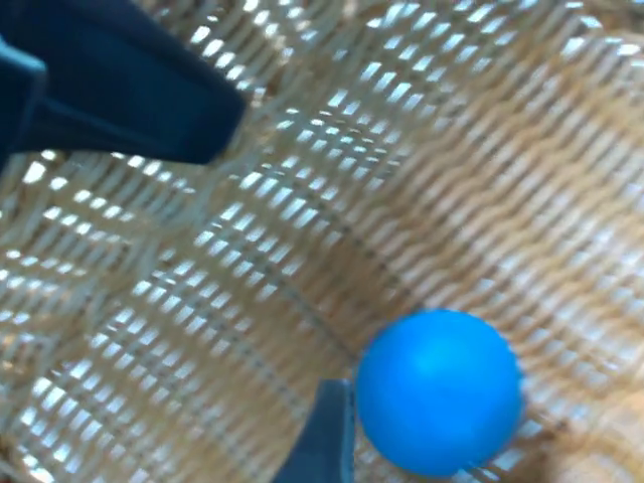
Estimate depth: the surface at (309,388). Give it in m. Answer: Around 0.193m
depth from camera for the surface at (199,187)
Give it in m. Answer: Around 0.199m
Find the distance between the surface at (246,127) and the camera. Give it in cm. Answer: Around 19.7cm
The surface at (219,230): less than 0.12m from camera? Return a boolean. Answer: False
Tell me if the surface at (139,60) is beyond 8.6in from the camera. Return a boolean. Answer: False
